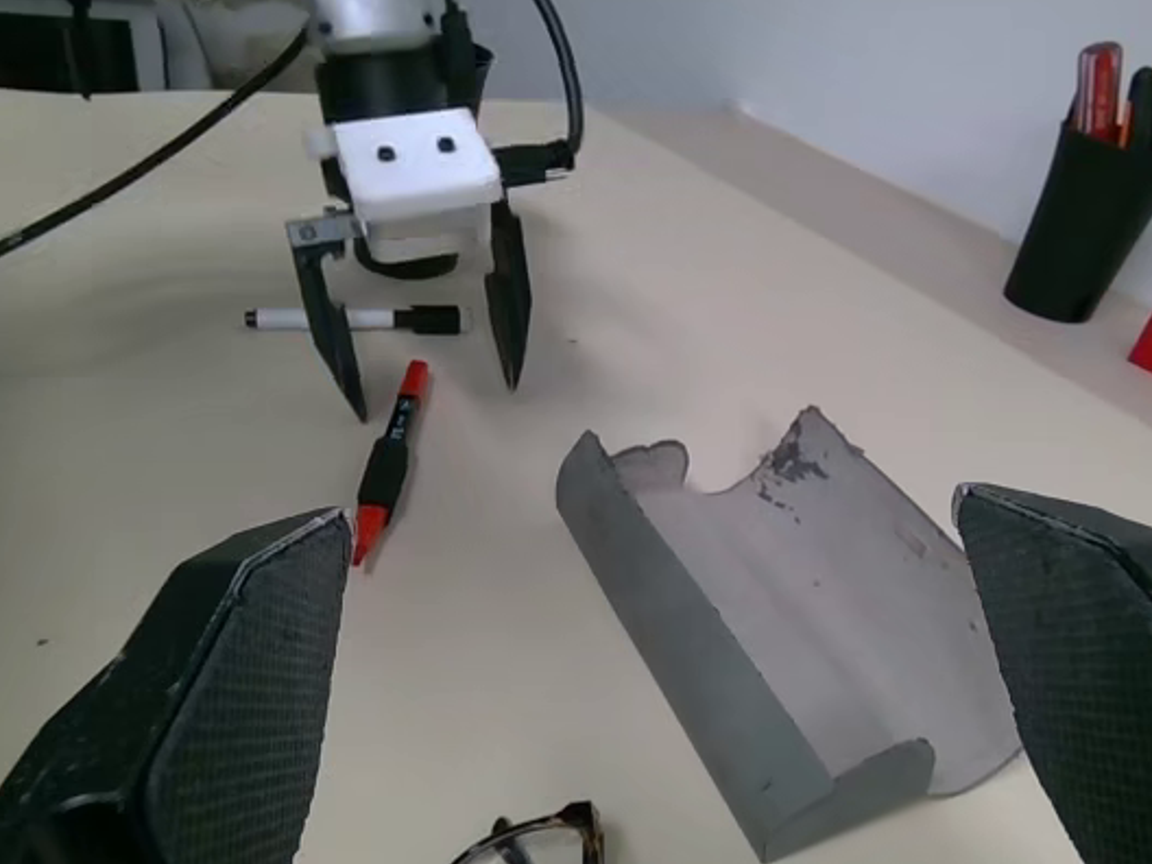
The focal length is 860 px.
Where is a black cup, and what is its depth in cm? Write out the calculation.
Location: (1057, 269)
Opposite edges: (1063, 322), (1126, 150)
Size in the image = √((1126 − 1063)² + (322 − 150)²) = 183 px
True size ≈ 11.8 cm
Distance = focal length × true size / size in the image = 860 × 11.8 / 183 = 55.5 cm
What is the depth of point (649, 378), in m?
0.44
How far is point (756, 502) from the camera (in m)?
0.36
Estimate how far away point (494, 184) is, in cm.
29.0
